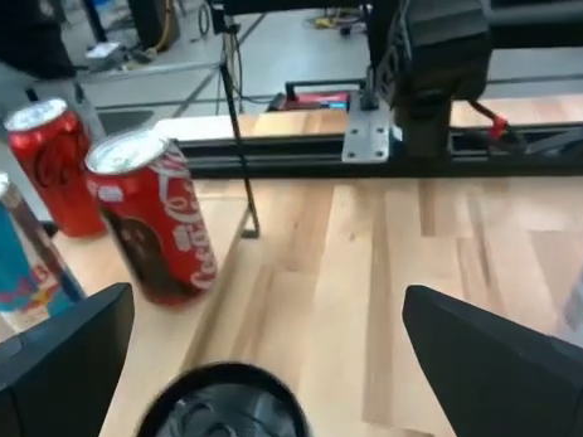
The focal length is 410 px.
Counting only the direction the gripper points, the red can located at [141, 183] is ahead of the jaw tips by 0.141 meters.
Taken left-right from the claw, the red can located at [141, 183] is located 0.065 meters to the left.
